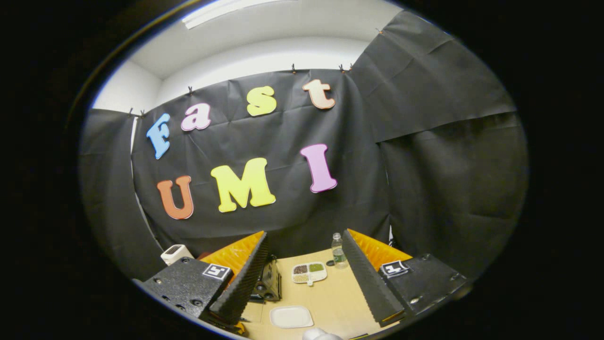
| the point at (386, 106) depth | 30.8 inches |
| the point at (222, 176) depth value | 33.2 inches |
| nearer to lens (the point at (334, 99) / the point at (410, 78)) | the point at (410, 78) |
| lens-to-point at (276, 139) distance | 37.9 inches |
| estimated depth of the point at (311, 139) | 38.5 inches |
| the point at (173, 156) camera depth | 29.4 inches |
